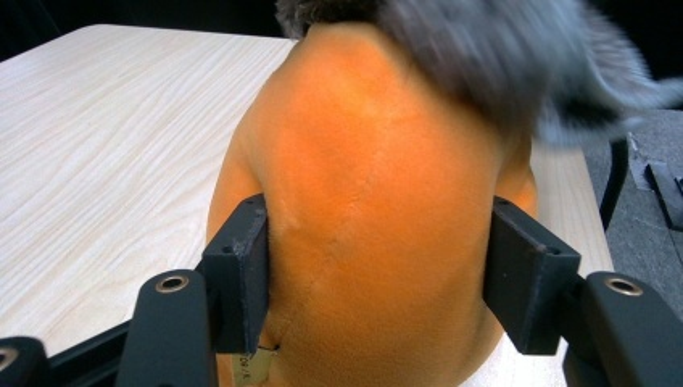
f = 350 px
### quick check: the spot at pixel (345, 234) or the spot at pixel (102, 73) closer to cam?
spot at pixel (345, 234)

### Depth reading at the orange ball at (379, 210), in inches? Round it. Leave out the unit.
3

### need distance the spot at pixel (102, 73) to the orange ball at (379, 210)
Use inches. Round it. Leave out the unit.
17

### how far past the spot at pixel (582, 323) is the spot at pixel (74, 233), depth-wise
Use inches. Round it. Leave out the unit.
6

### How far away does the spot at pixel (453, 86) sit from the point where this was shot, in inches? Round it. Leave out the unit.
3

